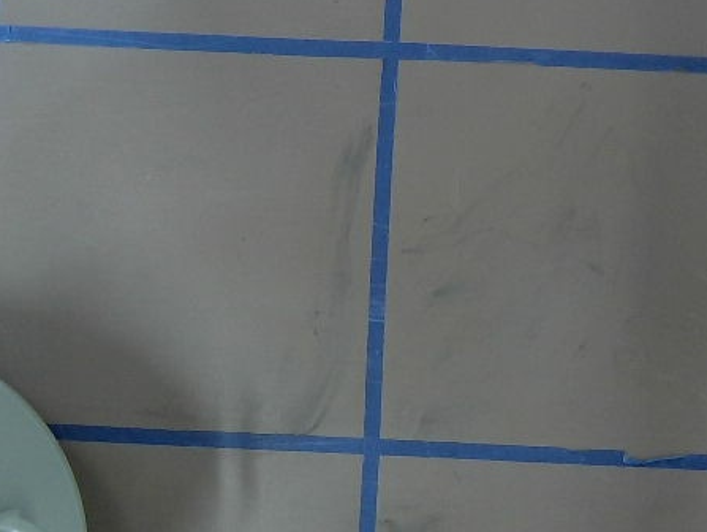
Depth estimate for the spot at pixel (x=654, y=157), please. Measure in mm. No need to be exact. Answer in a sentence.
The spot at pixel (x=654, y=157) appears at a camera distance of 432 millimetres.
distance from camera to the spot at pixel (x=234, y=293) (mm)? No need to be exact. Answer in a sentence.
Relative to the camera, the spot at pixel (x=234, y=293) sits at a depth of 444 millimetres.
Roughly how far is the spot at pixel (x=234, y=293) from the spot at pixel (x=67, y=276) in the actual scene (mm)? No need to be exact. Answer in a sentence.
The segment joining the spot at pixel (x=234, y=293) and the spot at pixel (x=67, y=276) has a length of 102 millimetres.
